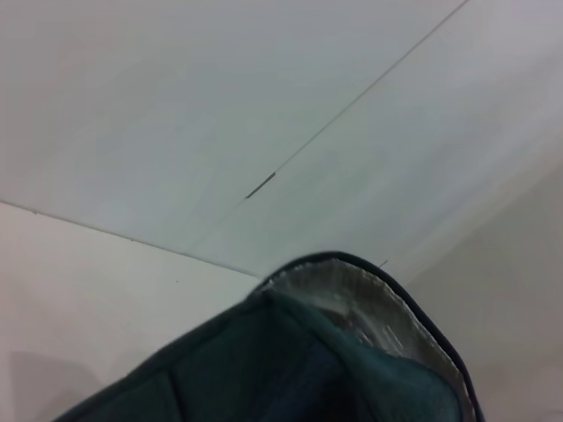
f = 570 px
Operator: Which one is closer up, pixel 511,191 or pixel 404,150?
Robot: pixel 404,150
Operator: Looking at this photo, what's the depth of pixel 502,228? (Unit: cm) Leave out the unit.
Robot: 162
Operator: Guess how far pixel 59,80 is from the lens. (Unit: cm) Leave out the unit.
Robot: 38
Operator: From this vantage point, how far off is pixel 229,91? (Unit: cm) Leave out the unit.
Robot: 49
